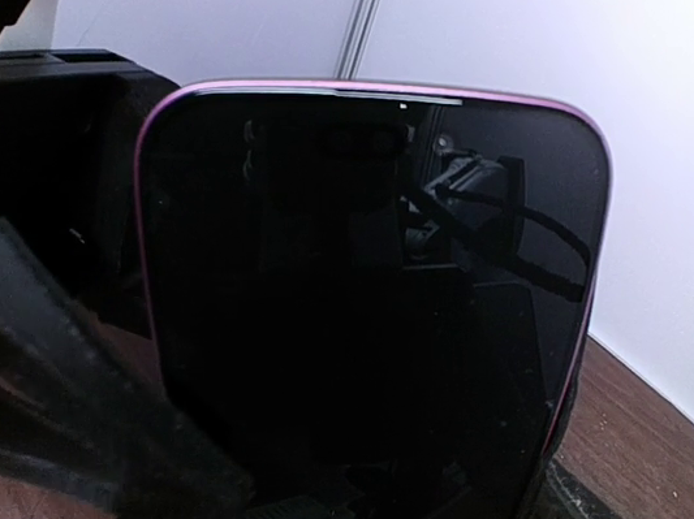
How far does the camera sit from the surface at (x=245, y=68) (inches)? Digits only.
25.4
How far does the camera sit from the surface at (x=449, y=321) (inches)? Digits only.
2.6
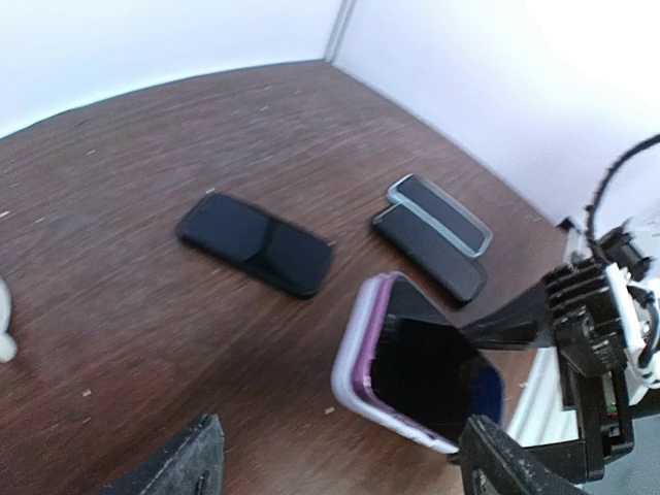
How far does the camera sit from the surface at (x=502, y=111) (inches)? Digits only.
25.0
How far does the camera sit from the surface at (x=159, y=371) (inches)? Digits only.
9.3
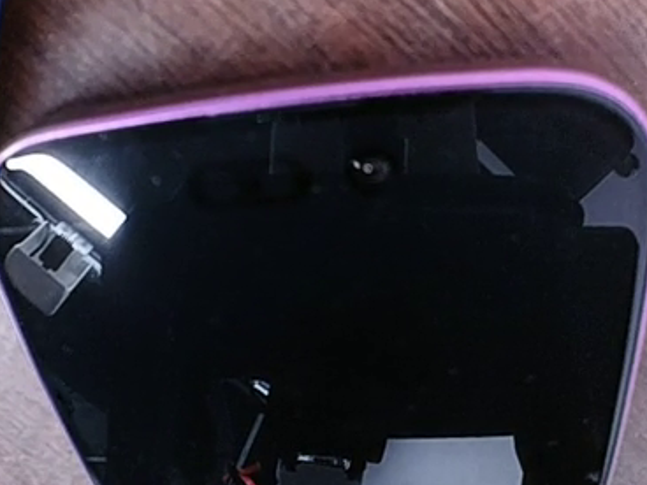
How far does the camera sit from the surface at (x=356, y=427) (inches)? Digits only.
3.0
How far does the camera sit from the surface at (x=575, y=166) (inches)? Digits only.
2.4
